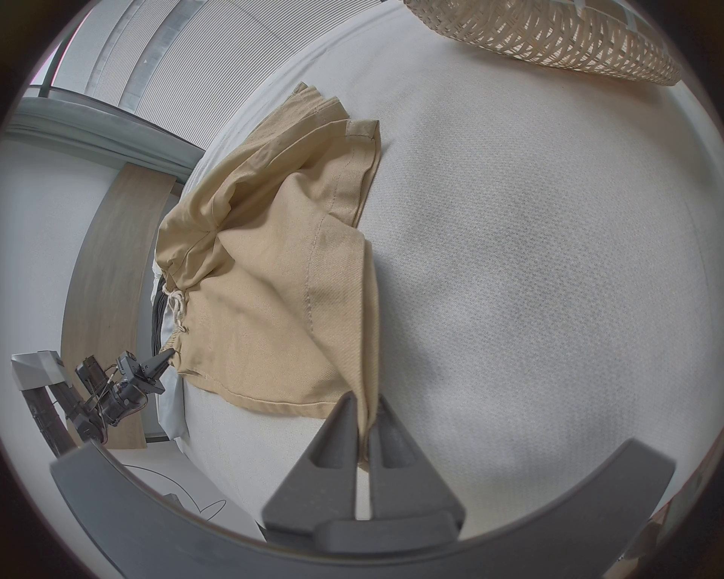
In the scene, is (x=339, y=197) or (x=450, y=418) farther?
(x=339, y=197)

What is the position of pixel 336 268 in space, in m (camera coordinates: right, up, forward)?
(-0.010, 0.009, 0.079)

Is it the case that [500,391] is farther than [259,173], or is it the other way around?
[259,173]

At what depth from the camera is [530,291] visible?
6.0 centimetres

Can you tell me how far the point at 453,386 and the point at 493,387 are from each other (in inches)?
0.64

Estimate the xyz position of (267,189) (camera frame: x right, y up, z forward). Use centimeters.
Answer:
(-7.8, 8.4, 14.3)

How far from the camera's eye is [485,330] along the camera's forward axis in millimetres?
68

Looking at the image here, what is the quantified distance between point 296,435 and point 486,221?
0.550 feet

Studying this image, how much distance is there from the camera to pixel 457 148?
81 millimetres

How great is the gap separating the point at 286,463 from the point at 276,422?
3.5 centimetres

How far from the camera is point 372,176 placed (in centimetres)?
11.0

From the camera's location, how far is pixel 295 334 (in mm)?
113

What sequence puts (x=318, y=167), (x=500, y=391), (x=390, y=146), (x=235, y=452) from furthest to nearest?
(x=235, y=452), (x=318, y=167), (x=390, y=146), (x=500, y=391)

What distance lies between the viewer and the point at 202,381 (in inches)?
7.79

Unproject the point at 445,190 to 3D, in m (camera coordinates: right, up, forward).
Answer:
(0.041, 0.048, 0.083)

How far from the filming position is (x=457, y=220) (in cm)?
7.9

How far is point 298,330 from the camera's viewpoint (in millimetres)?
112

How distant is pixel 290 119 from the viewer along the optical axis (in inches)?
6.11

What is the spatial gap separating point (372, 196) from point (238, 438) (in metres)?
0.258

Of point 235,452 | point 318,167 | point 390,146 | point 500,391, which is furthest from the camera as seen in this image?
point 235,452

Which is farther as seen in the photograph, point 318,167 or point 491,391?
point 318,167

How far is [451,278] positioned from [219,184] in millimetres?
209

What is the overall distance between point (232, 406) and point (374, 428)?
0.629 ft
